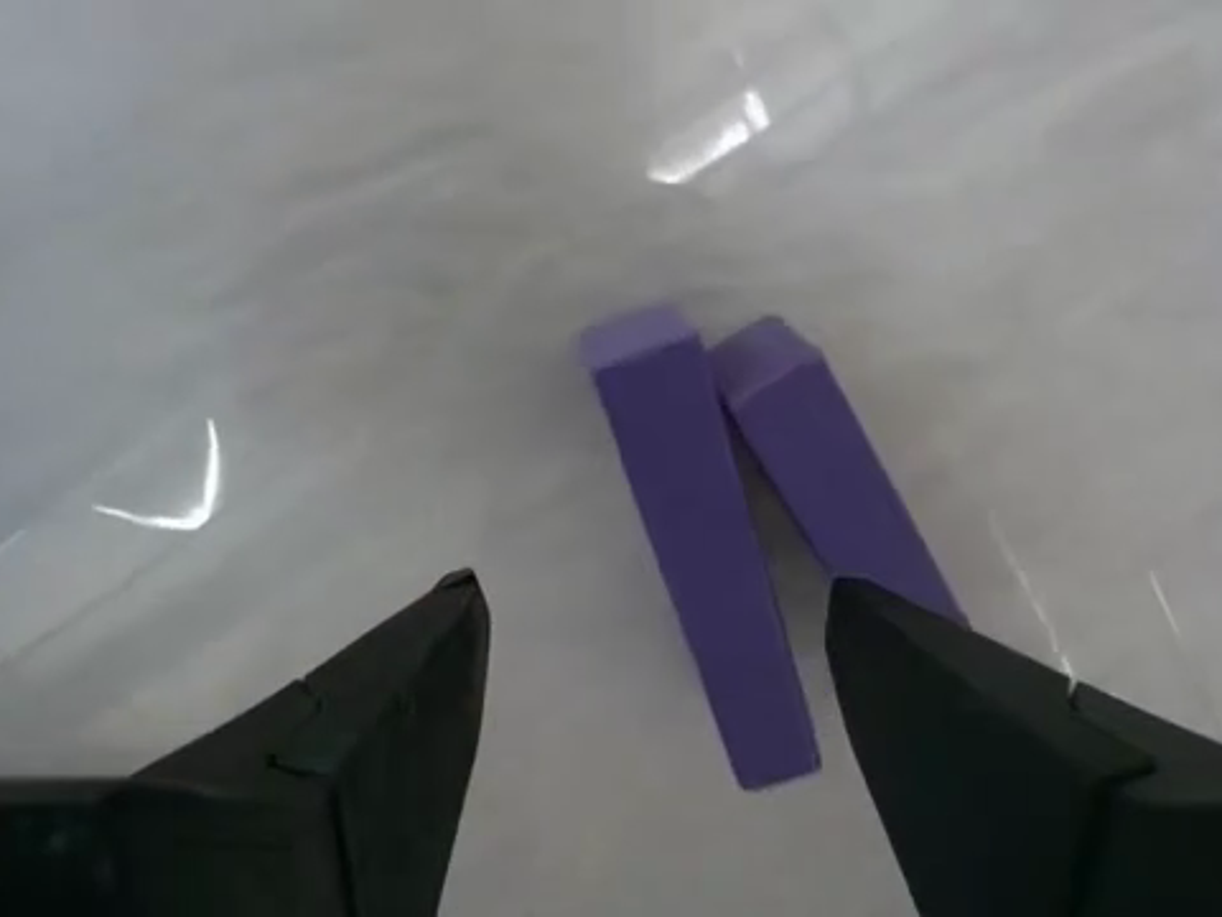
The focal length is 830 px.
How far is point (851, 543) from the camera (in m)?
0.116
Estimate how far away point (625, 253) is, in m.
0.125
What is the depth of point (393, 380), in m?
0.131
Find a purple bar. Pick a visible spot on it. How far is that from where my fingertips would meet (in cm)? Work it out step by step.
Where the fingertips would meet: at (664, 610), depth ≈ 11.0 cm
Purple bar: at (645, 360), depth ≈ 10.4 cm
Ahead = object depth − fingertip depth = 10.4 − 11.0 = -0.6 cm
Right of the fingertips ≈ -0.3 cm
Down from the fingertips ≈ -3.2 cm
Straight-line distance = √(ahead² + right² + down²) = √((-0.6)² + (-0.3)² + (-3.2)²) = 3.3 cm
